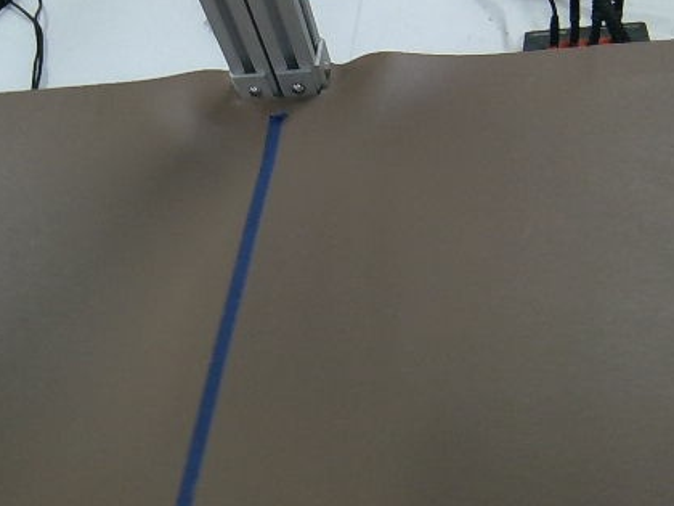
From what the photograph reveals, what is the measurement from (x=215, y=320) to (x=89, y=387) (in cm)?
9.2

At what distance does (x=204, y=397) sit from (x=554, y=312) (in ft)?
0.678

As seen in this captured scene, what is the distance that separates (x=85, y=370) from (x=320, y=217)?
7.15 inches

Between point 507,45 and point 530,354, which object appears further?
point 507,45

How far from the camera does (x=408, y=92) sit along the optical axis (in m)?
0.524

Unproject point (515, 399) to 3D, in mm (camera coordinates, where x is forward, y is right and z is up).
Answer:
(398, 94, -77)

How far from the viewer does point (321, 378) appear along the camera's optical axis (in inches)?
16.84

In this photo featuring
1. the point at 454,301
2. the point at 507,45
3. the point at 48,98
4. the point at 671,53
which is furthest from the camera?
the point at 507,45

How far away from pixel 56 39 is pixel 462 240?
0.588 meters

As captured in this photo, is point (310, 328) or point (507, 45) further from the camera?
point (507, 45)

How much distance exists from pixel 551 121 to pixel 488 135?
3.9 cm

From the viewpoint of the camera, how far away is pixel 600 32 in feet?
1.975

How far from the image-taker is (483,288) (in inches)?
17.14

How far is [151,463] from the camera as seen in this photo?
0.422 metres

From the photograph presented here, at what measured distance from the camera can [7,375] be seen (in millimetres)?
476

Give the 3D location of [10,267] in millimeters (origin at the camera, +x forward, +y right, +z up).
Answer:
(524, -239, -10)

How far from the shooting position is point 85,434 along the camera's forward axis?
441 mm

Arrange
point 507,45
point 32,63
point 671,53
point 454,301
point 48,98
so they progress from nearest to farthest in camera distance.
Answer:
point 454,301 < point 671,53 < point 48,98 < point 507,45 < point 32,63

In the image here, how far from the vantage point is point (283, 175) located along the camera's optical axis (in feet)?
1.678

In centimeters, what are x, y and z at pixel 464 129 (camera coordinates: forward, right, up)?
(49.8, 8.3, 8.1)

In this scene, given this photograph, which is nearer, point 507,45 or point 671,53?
point 671,53

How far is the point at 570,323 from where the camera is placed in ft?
1.357

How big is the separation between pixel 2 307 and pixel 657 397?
418mm
